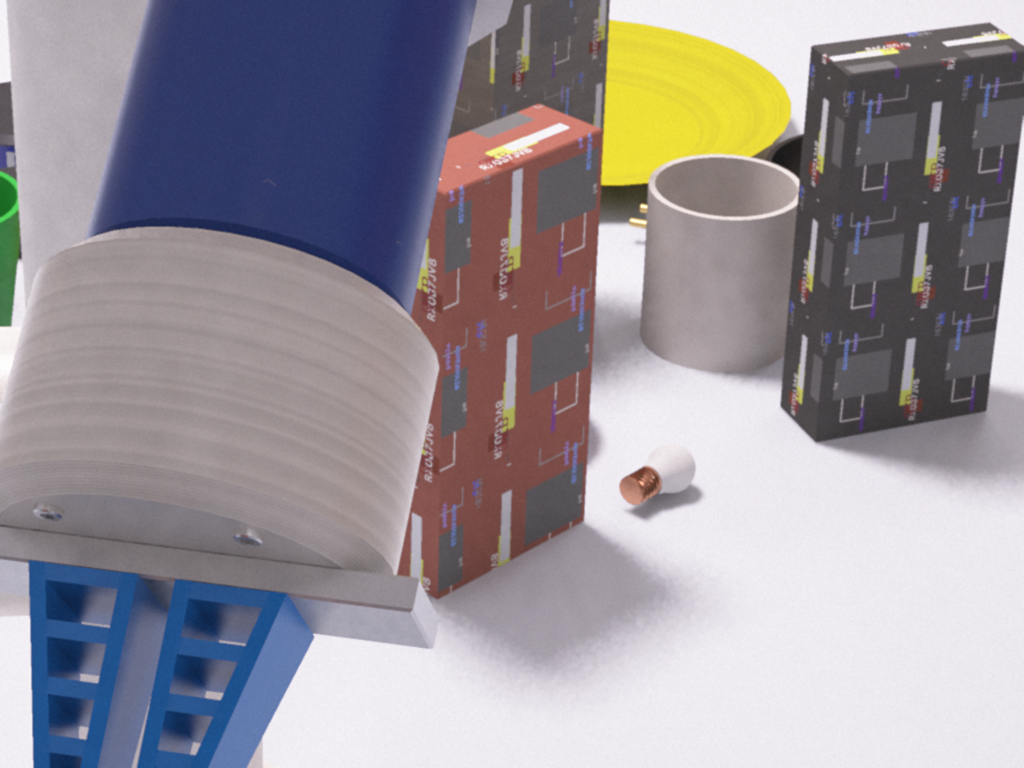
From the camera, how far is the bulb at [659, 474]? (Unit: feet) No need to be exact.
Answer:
4
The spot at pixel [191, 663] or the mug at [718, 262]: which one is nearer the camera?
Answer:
spot at pixel [191, 663]
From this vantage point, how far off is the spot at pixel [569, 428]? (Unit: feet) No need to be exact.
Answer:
4
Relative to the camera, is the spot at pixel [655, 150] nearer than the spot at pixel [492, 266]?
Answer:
No
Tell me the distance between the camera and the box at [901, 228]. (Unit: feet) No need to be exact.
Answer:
4
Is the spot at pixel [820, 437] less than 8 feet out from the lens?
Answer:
Yes
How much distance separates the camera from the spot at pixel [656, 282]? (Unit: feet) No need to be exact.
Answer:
5
